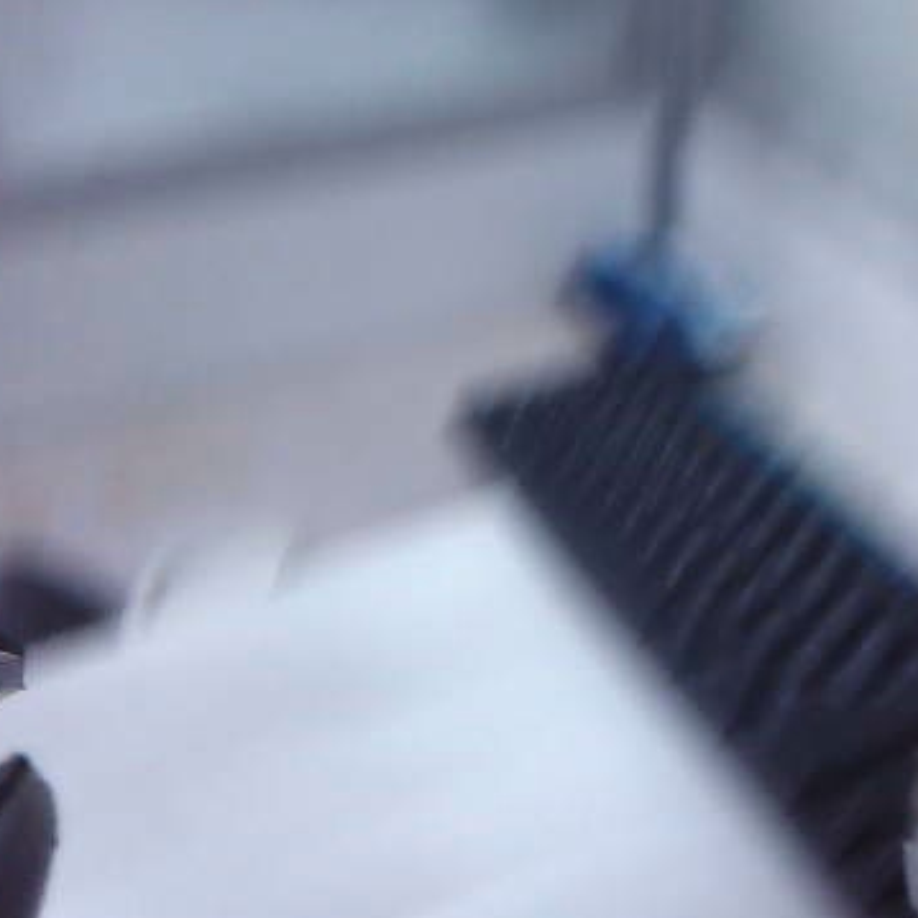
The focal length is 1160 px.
How far does the TCP still need to travel forward to reach the level of the point at (755, 581) in inches? Reply in plain English.
Depth-wise, along the approach, the point at (755, 581) lies in front of the fingers by 12.5 in.
Looking at the image, is the point at (755, 581) situated on the gripper's left or right? Reply in plain English.
To center on the point at (755, 581), the arm must translate right.
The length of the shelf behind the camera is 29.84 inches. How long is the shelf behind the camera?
The shelf behind the camera is 29.84 inches long.
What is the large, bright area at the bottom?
A plain white surface
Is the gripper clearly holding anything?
No, nothing can be clearly seen in its grip.
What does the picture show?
A very blurry close-up of a bright white surface beside a long, dark, ridged object, with a small blue patch near its far end.
